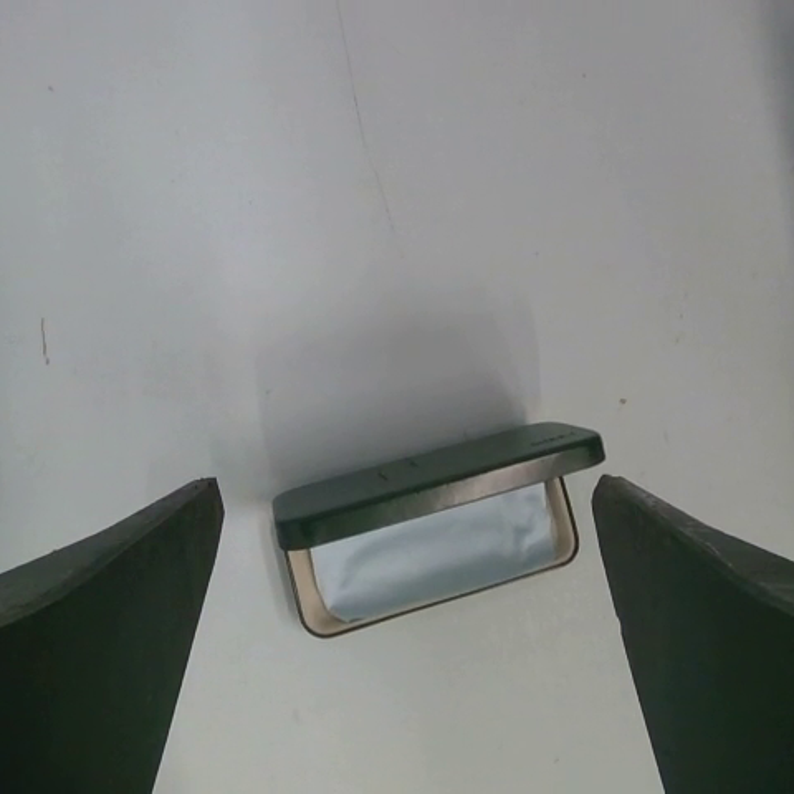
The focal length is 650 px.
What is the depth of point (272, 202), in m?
0.371
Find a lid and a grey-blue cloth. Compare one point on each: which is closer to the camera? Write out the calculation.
Lid: at (358, 503), depth ~ 28.4 cm
Grey-blue cloth: at (470, 546), depth ~ 36.9 cm
Comparison: 28.4 < 36.9
Answer: lid
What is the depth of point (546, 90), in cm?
41.1
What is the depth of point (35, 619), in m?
0.077
